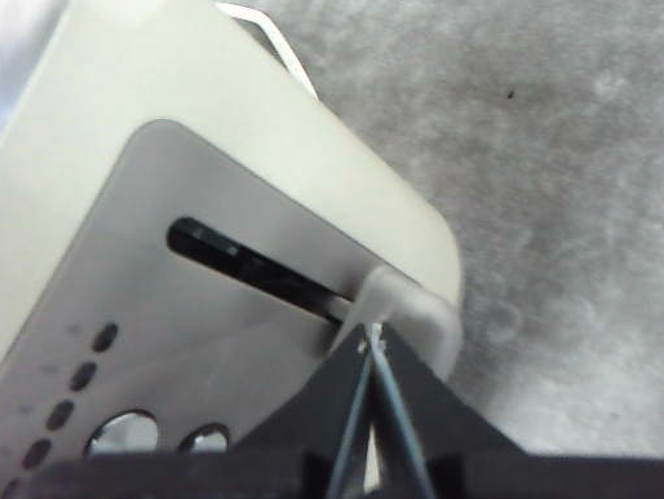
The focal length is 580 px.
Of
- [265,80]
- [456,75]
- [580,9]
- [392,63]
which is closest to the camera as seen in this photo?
[265,80]

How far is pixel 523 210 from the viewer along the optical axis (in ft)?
0.721

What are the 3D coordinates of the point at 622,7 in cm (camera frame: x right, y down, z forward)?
(11.7, -9.8, 22.5)

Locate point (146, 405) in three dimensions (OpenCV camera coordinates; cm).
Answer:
(-3.6, 3.0, 11.7)

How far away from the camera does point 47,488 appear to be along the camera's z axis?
5.7 cm

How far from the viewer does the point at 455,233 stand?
23.3 centimetres

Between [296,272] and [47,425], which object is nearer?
[47,425]

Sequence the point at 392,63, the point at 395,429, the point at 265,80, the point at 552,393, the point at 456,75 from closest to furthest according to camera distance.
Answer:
the point at 395,429 < the point at 265,80 < the point at 552,393 < the point at 456,75 < the point at 392,63

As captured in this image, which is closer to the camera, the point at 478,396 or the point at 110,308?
the point at 110,308

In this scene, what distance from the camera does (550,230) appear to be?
0.211 m

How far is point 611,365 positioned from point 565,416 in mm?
22

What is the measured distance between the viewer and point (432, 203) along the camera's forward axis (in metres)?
0.245

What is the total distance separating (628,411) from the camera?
177 millimetres

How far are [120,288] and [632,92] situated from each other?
0.637 feet

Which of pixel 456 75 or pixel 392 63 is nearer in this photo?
pixel 456 75

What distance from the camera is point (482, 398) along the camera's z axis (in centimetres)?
20.4

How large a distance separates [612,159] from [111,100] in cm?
17.7

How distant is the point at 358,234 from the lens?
0.149m

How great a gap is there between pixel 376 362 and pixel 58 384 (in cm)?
5.5

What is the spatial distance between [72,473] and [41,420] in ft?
0.171

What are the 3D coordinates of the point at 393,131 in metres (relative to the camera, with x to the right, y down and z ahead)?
(0.029, -0.056, 0.272)

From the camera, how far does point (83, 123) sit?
93 mm

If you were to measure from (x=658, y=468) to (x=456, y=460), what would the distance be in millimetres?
20
